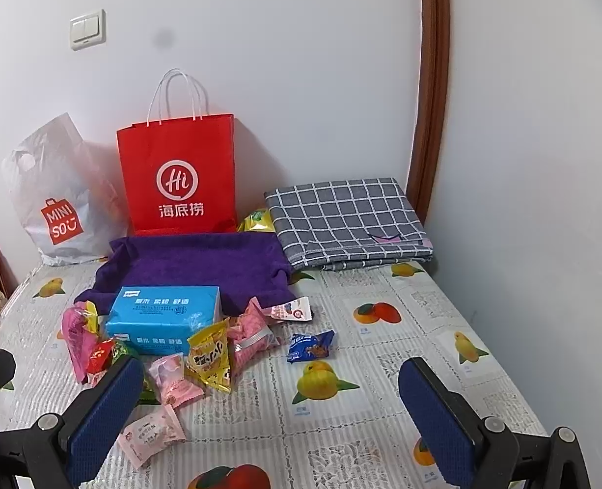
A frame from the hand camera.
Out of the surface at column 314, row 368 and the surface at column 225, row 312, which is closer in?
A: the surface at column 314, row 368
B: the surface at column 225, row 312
A

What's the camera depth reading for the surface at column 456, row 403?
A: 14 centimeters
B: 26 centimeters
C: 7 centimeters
C

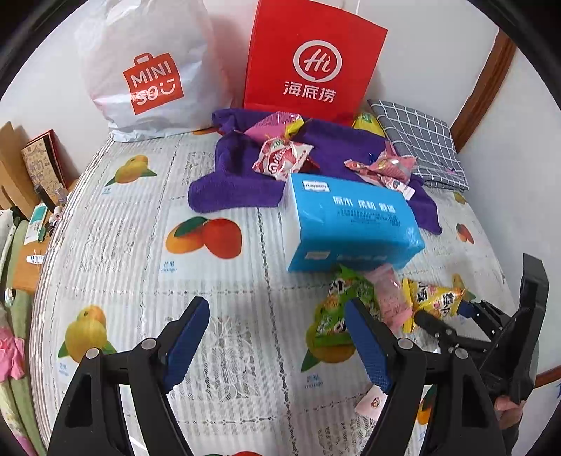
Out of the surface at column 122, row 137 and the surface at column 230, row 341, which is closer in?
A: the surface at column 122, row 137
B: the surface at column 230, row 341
B

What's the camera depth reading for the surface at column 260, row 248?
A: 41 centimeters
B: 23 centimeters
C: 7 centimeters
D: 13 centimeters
B

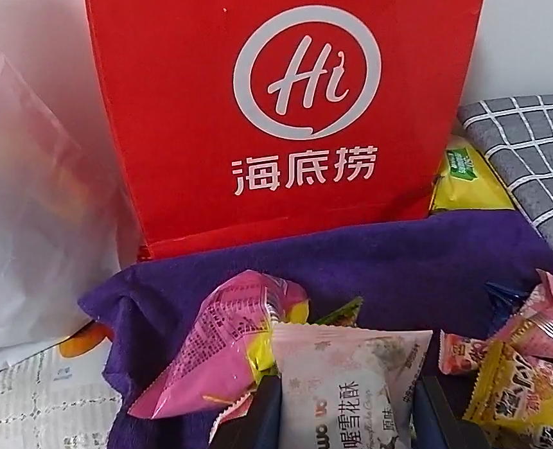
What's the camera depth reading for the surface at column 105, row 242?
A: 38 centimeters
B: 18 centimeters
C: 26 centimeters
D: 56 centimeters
C

